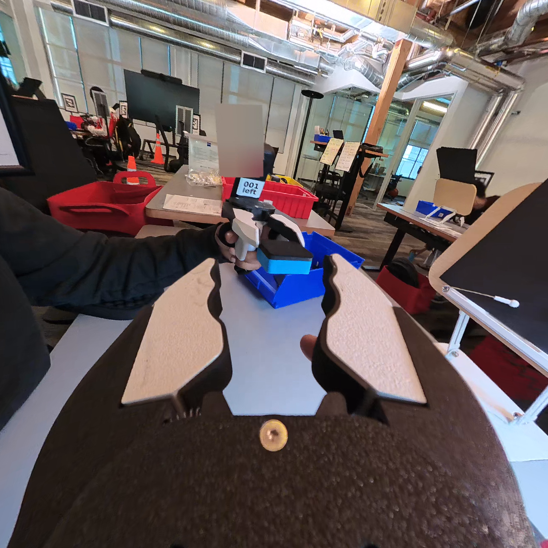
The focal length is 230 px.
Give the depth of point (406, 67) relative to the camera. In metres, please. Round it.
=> Its depth is about 3.75 m.
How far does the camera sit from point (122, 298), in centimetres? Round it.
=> The camera is 41 cm from point (122, 298).
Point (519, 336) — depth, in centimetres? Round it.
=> Close to 32 cm.
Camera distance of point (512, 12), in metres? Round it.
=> Depth: 3.26 m.
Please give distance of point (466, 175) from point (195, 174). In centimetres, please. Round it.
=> My estimate is 187 cm.
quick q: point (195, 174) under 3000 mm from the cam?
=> Yes.
